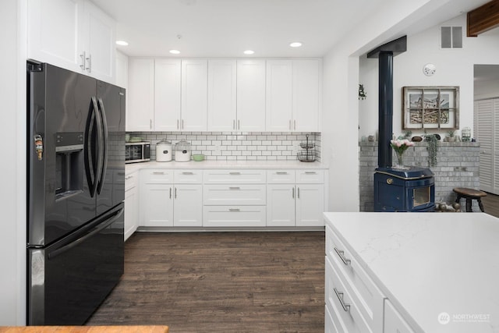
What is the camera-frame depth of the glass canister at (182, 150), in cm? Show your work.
Edge pixels: (182, 139), (182, 162)
True span parallel to the image plane ≈ 33.4 cm
Span in the image = 162 - 139 = 23 px
Focal length ≈ 320 px
Depth = focal length * true span / span in the image = 320 * 33.4 / 23 = 464.7 cm
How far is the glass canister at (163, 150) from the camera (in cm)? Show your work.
Edge pixels: (164, 139), (164, 162)
True span parallel to the image plane ≈ 33.0 cm
Span in the image = 162 - 139 = 23 px
Depth = focal length * true span / span in the image = 320 * 33.0 / 23 = 459.1 cm
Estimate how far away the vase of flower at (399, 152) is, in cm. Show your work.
Edge pixels: (402, 138), (402, 168)
True span parallel to the image plane ≈ 33.7 cm
Span in the image = 168 - 138 = 30 px
Depth = focal length * true span / span in the image = 320 * 33.7 / 30 = 359.5 cm
